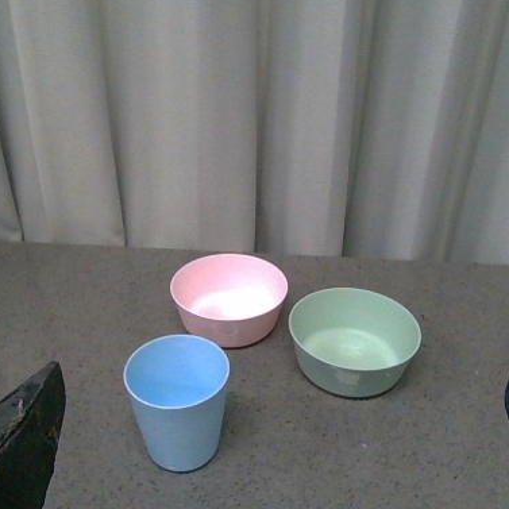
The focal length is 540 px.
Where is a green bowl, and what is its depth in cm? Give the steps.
Location: (357, 338)
Edge pixels: (295, 342), (420, 342)
Apparent size = 420 − 295 = 125 px
True size ≈ 11.4 cm
Distance from the camera = focal length × true size ÷ apparent size = 540 × 11.4 ÷ 125 = 49.2 cm
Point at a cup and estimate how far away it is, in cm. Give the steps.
Location: (177, 374)
Edge pixels: (176, 335), (176, 470)
Apparent size = 470 − 335 = 135 px
True size ≈ 10.0 cm
Distance from the camera = focal length × true size ÷ apparent size = 540 × 10.0 ÷ 135 = 40.0 cm
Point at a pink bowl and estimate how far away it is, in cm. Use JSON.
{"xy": [227, 296], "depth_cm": 60.2}
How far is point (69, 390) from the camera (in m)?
0.485
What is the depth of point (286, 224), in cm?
68.8
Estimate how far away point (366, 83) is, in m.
0.615
